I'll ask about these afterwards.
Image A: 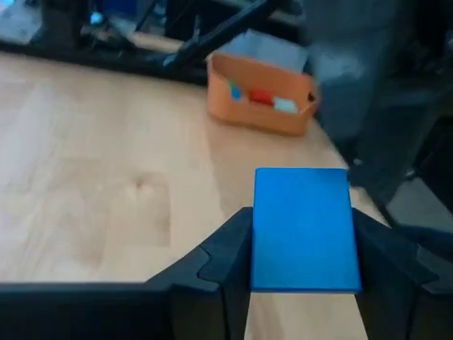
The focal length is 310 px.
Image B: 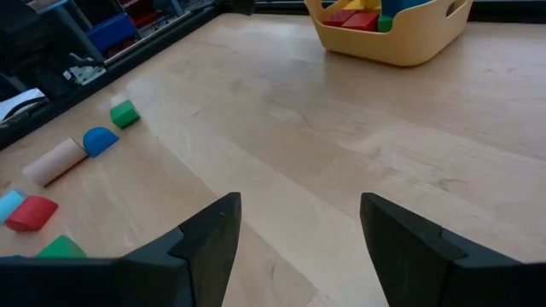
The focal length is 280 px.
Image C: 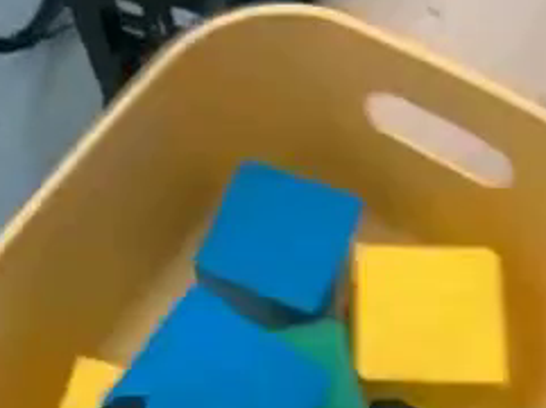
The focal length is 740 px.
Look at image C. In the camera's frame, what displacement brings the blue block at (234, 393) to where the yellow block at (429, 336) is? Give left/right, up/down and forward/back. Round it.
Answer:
right 0.04 m, then up 0.01 m, then forward 0.03 m
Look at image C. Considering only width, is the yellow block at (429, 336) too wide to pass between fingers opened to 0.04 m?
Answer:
no
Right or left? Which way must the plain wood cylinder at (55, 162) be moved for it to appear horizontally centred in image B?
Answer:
right
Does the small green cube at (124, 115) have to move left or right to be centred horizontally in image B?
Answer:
right
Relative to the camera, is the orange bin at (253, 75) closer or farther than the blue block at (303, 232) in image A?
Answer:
farther
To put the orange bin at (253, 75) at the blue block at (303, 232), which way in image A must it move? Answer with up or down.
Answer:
down
